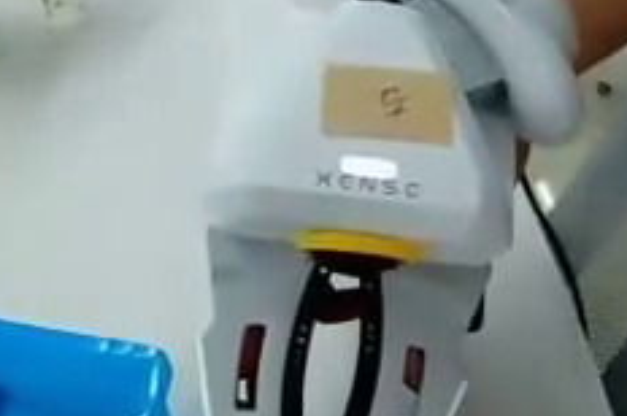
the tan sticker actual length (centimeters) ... 2.6
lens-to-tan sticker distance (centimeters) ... 10.9
